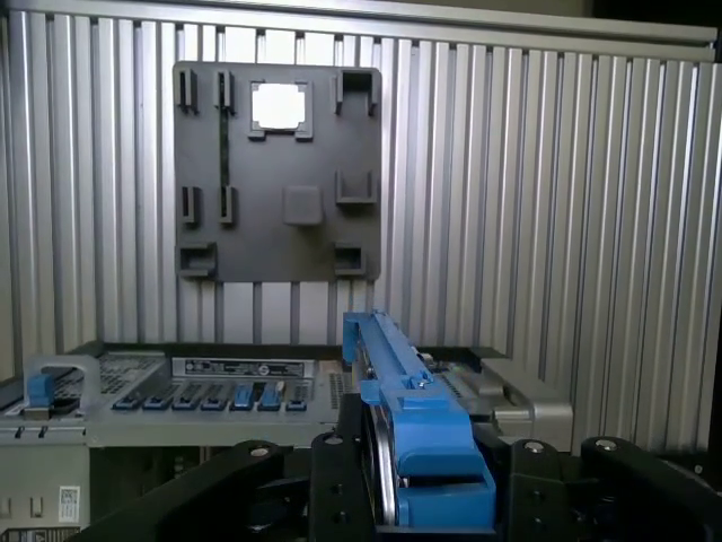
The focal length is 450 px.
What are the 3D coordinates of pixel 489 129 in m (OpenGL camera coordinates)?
(0.139, 0.160, -0.481)

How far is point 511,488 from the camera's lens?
9.2 centimetres

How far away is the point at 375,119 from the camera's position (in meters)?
0.46

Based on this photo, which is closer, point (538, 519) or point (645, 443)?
point (538, 519)

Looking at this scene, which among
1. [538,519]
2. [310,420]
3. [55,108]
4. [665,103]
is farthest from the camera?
[665,103]

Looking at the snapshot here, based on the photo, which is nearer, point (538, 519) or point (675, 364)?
point (538, 519)

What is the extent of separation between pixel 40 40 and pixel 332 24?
0.940 ft

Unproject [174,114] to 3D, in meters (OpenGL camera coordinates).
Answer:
(-0.184, 0.160, -0.438)

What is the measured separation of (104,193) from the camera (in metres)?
0.44

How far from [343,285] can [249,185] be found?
13.9 cm

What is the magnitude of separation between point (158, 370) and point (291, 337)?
0.13 meters

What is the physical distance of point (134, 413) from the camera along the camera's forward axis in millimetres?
309

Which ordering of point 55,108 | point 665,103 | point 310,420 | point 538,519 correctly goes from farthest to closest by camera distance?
point 665,103 > point 55,108 > point 310,420 > point 538,519

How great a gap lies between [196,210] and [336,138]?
158 millimetres

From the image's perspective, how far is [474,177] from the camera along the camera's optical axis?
481mm

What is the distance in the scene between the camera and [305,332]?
471mm

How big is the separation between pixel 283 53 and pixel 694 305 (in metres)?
0.54

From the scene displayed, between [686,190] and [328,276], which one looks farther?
[686,190]

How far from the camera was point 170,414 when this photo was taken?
1.021ft

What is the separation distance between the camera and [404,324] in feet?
1.58

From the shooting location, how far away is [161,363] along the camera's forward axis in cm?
42.8

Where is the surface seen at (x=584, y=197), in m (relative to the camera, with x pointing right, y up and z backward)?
(0.251, 0.090, -0.497)

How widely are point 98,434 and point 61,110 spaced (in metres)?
0.33
